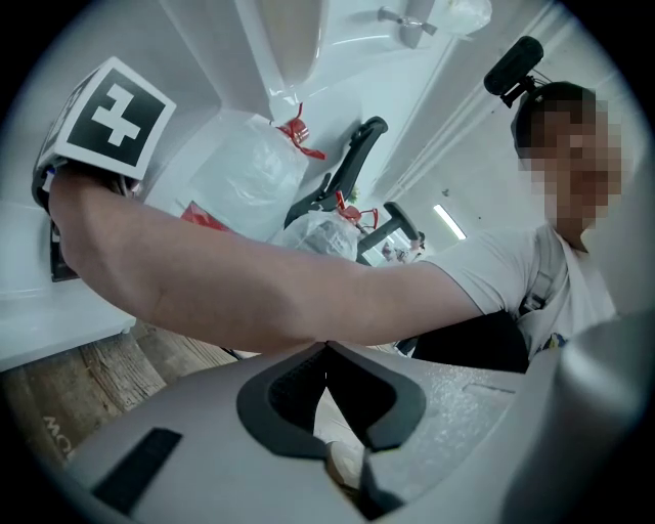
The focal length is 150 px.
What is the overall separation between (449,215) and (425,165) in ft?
3.801

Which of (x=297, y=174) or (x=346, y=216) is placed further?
(x=346, y=216)

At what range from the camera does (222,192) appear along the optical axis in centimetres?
20.7

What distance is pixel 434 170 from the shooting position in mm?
2201

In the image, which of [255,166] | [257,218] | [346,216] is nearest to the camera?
[255,166]

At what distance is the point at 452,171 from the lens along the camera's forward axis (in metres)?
1.982

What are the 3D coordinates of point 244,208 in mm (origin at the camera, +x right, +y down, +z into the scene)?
(-145, -94, 241)

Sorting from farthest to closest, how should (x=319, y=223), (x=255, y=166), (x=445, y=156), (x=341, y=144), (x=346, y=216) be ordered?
(x=445, y=156) → (x=341, y=144) → (x=346, y=216) → (x=319, y=223) → (x=255, y=166)

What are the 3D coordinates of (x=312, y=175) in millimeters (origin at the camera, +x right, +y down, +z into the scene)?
(-96, -544, 889)

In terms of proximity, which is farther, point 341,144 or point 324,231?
point 341,144

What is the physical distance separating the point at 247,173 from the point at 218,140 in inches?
2.76

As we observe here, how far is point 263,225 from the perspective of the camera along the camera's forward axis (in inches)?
11.51

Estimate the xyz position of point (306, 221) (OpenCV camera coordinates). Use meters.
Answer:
(-0.058, -0.110, 0.405)

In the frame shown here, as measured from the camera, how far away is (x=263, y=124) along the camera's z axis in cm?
21.2

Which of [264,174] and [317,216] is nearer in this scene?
[264,174]

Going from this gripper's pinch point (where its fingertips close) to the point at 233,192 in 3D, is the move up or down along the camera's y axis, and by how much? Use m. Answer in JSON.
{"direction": "up", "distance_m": 0.167}

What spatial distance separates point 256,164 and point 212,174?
72 mm

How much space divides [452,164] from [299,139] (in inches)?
117.16

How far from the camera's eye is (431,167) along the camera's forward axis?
219.3cm

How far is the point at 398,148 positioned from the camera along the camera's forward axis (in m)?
2.156

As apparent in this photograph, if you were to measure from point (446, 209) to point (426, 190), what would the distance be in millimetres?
566

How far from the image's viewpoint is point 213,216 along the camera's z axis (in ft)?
0.708

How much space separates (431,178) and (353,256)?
3072 millimetres

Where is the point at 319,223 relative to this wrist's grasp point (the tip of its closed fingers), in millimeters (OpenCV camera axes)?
(-30, -157, 294)

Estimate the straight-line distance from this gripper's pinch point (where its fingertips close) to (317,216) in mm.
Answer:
348

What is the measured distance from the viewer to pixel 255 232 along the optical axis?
288 mm

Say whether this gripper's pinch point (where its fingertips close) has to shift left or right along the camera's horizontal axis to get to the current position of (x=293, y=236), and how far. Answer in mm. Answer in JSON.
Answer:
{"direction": "left", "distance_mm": 103}
